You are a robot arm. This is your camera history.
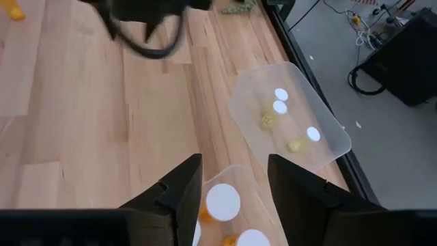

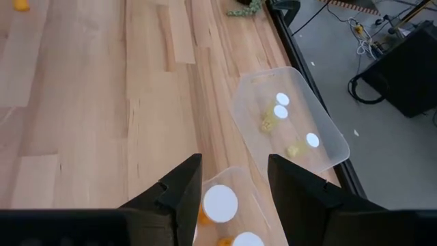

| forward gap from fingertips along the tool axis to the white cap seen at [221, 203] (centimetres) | 12.8 |
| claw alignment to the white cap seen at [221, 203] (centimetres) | left by 0.6; down by 13.4 |
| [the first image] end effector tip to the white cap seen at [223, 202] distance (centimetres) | 18.4 |
